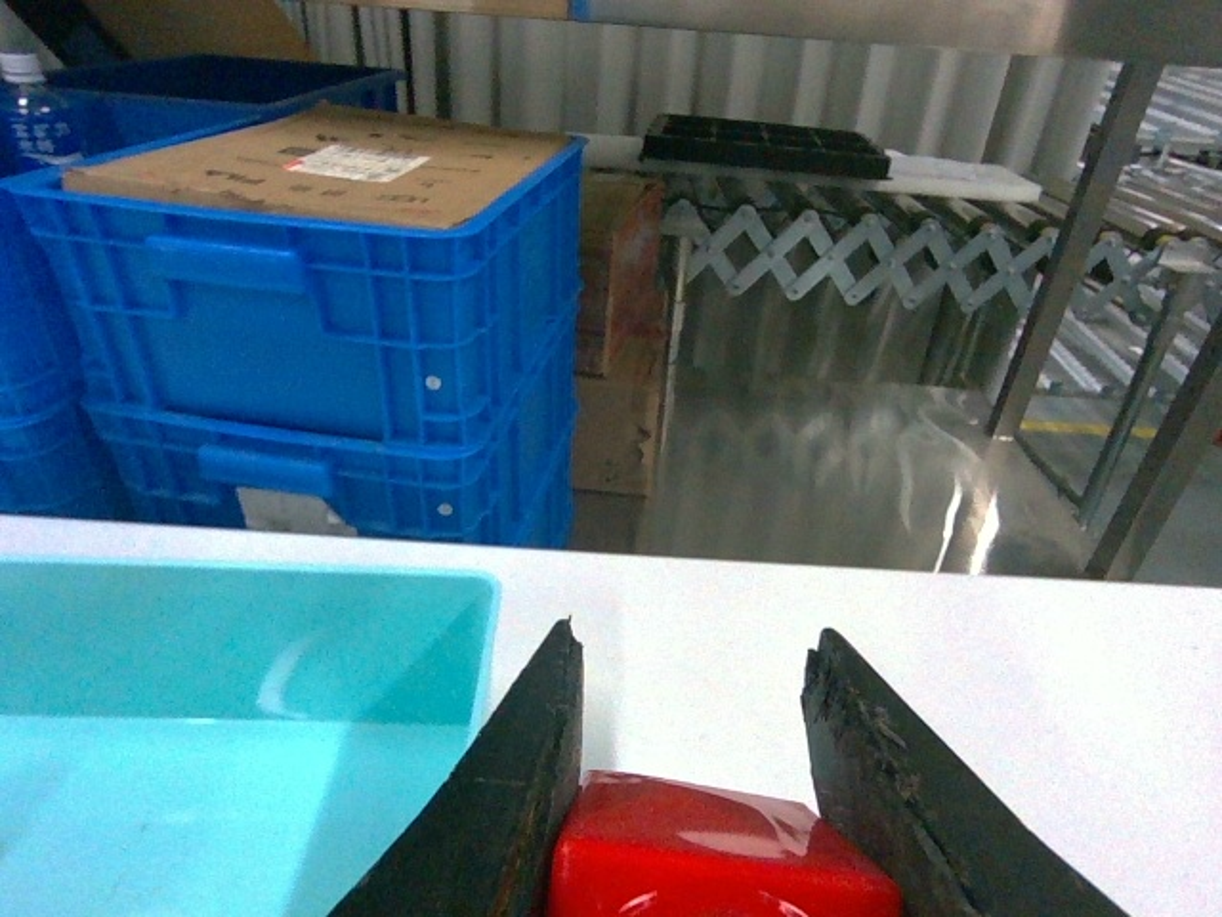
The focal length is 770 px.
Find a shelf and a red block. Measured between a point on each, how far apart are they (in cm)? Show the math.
Shelf: at (1098, 211), depth ≈ 107.2 cm
Red block: at (716, 853), depth ≈ 7.2 cm
Gap across the image ≈ 78.7 cm
Depth gap = 107.2 - 7.2 = 100.0 cm
Total distance = sqrt(gap across the image^2 + depth gap^2) = sqrt(78.7^2 + 100.0^2) = 127.3 cm
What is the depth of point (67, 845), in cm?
34.5
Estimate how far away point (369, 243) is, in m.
0.483
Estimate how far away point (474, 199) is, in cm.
58.1
